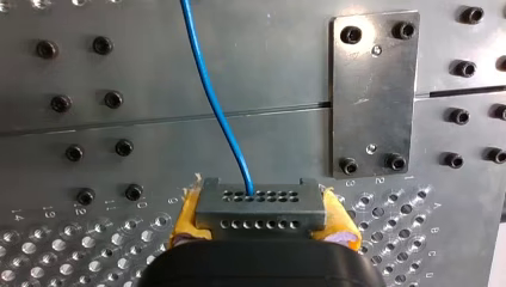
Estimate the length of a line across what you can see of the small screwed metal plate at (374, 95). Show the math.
Physical size: about 5.2 cm
Edges: (329, 95), (414, 95)
Size in the image = 414 - 329 = 85 px
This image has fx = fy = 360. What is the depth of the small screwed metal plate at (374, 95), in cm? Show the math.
Depth = focal length * physical size / size in the image = 360 * 5.2 / 85 = 22.0 cm
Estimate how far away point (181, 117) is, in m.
0.220
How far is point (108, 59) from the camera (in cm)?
20.5
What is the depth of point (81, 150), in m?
0.222
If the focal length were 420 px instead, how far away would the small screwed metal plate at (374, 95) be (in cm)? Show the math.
Depth = focal length * physical size / size in the image = 420 * 5.2 / 85 = 25.7 cm
